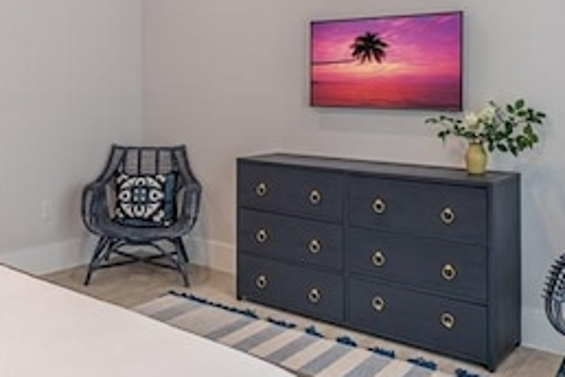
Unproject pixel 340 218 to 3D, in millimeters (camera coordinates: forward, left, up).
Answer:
(3503, -273, -130)

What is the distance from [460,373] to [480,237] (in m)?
0.57

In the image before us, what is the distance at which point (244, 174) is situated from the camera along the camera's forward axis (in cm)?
385

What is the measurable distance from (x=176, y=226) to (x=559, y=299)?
2206 millimetres

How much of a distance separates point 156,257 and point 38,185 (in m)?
0.96

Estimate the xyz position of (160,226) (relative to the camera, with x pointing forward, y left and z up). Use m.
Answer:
(4.26, 0.78, -0.23)

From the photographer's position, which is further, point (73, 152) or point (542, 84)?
point (73, 152)

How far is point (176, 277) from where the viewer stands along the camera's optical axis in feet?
14.3

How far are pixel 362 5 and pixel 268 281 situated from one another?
163cm

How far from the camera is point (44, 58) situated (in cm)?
410

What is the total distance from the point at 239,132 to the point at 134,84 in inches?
37.9

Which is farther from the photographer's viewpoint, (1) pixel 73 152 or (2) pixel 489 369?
(1) pixel 73 152

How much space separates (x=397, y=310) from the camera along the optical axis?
11.1 feet

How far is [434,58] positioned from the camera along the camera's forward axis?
11.6 feet

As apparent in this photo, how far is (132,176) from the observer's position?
436cm

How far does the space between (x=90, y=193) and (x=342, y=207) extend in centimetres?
172

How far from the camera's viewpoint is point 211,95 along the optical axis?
4.48 metres

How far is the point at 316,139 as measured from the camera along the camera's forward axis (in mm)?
4063

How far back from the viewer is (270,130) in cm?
425

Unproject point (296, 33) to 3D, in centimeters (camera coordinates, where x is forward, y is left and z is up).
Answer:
(406, -8, 95)
